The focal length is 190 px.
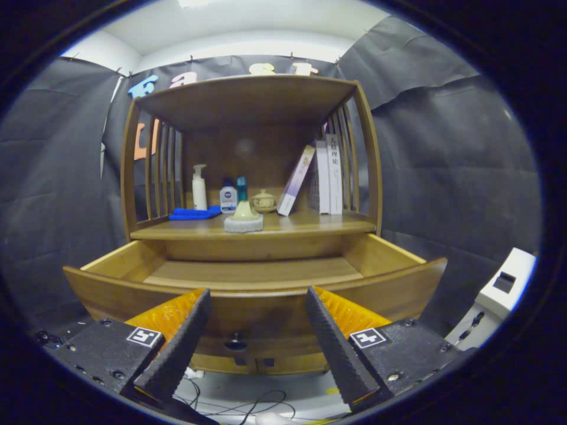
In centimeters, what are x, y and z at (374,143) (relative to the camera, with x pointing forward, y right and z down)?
(33.8, 19.2, -16.2)

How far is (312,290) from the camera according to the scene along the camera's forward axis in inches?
5.34

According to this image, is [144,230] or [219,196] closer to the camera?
[144,230]

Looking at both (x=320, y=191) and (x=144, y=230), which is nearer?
(x=144, y=230)

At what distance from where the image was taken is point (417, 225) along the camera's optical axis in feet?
2.43

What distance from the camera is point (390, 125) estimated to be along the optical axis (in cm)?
78.8

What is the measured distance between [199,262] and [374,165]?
49.3 cm

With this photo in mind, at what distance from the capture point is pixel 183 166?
0.62 meters

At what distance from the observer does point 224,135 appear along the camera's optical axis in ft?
2.07

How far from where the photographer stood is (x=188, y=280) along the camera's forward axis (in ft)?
1.14

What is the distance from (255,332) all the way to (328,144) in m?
0.53

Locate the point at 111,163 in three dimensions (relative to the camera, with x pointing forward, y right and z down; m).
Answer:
(0.813, -1.103, -0.389)

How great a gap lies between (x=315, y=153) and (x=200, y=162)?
1.361 ft

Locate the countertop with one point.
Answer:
(302, 225)

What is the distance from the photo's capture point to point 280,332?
146mm

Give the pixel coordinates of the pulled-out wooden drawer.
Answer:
(255,289)

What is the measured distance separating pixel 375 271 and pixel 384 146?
0.86 m

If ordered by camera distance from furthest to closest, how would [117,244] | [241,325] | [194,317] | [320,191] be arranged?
[117,244]
[320,191]
[241,325]
[194,317]

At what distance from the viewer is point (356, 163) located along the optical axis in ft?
1.41
